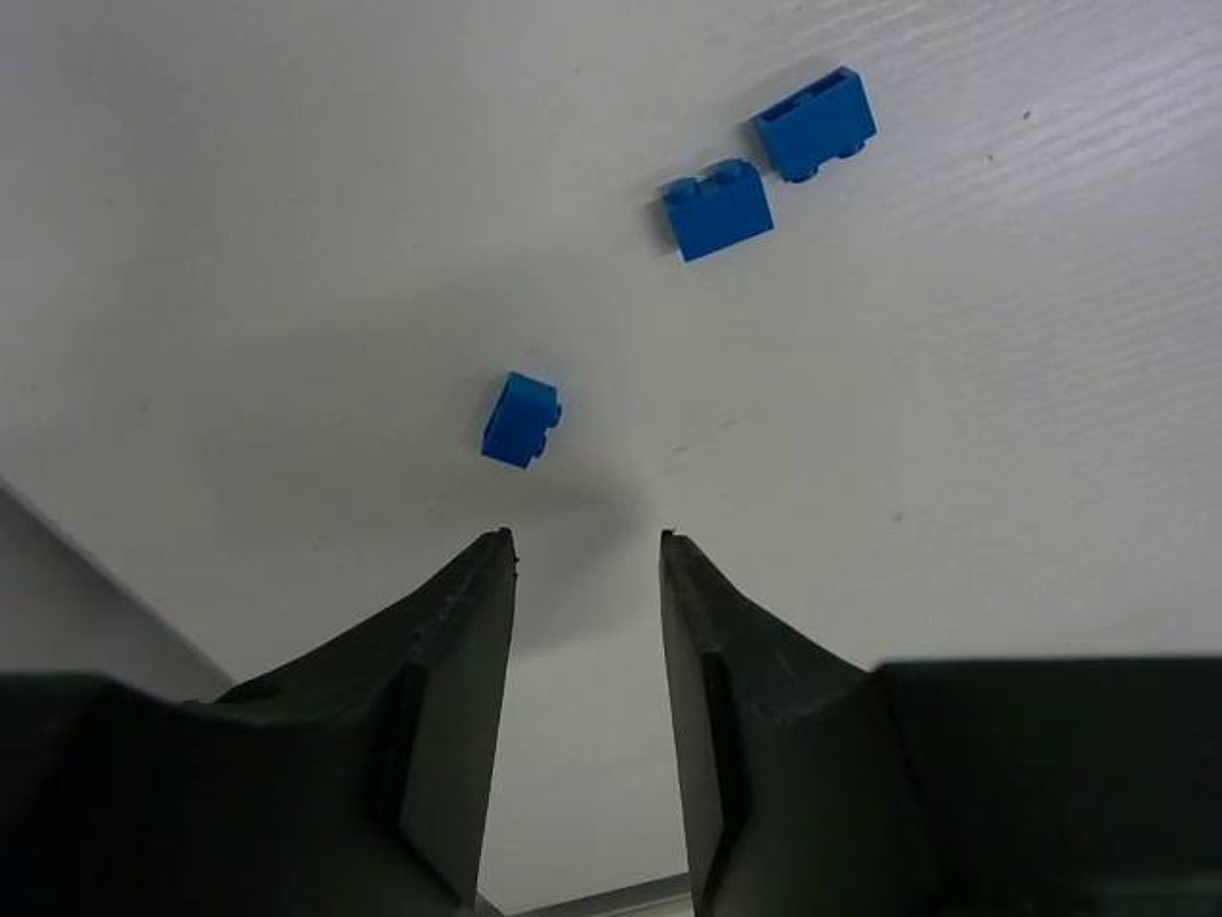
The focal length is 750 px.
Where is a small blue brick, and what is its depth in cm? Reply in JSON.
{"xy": [718, 211], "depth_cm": 12.2}
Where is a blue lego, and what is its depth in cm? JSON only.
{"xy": [825, 123], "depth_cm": 11.5}
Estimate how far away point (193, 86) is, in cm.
11.2
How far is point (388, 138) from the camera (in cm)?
11.8
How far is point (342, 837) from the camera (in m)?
0.06
